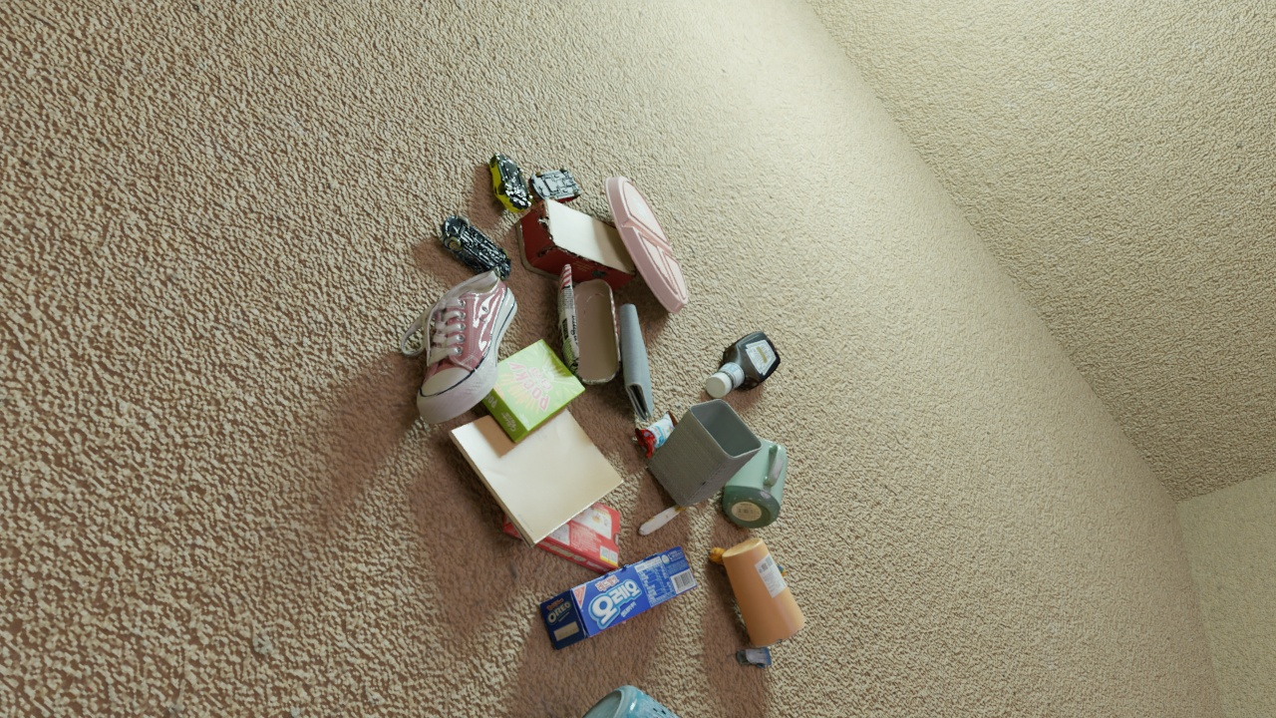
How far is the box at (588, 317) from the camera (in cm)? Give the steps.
Edge pixels: (570, 264), (584, 383)
True size ~ 15.6 cm
Size in pixels = sqrt((584 - 570)**2 + (383 - 264)**2) = 120 px
Focal length ~ 910 px
Distance from the camera = focal length * true size / size in pixels = 910 * 15.6 / 120 = 118.3 cm
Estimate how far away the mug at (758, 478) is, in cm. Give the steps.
Edge pixels: (760, 438), (759, 527)
True size ~ 12.6 cm
Size in pixels = sqrt((760 - 759)**2 + (527 - 438)**2) = 89 px
Distance from the camera = focal length * true size / size in pixels = 910 * 12.6 / 89 = 128.8 cm
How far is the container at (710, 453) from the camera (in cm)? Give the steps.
Edge pixels: (738, 415), (665, 490)
True size ~ 13.8 cm
Size in pixels = sqrt((738 - 665)**2 + (490 - 415)**2) = 105 px
Distance from the camera = focal length * true size / size in pixels = 910 * 13.8 / 105 = 119.6 cm
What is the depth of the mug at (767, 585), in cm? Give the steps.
Edge pixels: (744, 540), (781, 640)
True size ~ 13.8 cm
Size in pixels = sqrt((781 - 744)**2 + (640 - 540)**2) = 107 px
Distance from the camera = focal length * true size / size in pixels = 910 * 13.8 / 107 = 117.4 cm
